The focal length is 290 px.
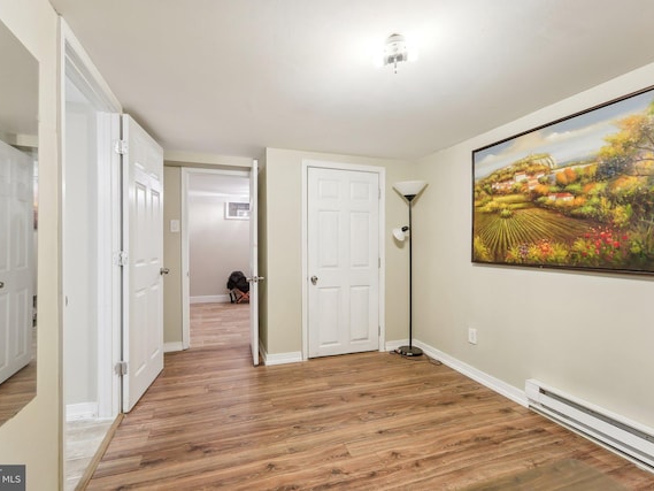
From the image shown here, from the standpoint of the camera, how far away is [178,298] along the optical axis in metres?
3.31

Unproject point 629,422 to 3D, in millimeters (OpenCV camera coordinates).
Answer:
(1682, 989, 1720)

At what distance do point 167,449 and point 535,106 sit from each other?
3297 mm

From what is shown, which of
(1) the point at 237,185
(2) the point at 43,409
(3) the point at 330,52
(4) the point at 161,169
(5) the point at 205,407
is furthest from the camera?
(1) the point at 237,185

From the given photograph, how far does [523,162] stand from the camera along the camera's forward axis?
7.52ft

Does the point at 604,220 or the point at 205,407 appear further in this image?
the point at 205,407

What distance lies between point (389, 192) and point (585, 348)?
86.0 inches

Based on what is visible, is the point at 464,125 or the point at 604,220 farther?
the point at 464,125

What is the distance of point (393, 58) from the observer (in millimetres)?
1394

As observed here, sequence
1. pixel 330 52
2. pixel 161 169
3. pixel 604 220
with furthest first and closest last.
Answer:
pixel 161 169 > pixel 604 220 > pixel 330 52

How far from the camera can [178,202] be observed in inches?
131

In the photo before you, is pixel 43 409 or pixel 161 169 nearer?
pixel 43 409

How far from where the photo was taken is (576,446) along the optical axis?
1.83m

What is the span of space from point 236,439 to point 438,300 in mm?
2303

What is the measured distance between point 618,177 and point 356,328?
246 centimetres

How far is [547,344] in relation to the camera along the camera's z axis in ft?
7.12

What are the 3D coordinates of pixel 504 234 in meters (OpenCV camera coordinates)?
(1.43, -0.09, 2.45)

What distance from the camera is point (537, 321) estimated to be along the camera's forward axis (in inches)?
88.4

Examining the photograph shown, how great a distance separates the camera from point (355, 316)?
11.0ft

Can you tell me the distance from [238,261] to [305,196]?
13.3ft

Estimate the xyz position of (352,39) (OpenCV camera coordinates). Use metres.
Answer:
(0.11, -0.97, 1.38)

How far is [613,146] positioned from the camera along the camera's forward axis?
1786 mm

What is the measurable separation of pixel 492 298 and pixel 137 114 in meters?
3.23
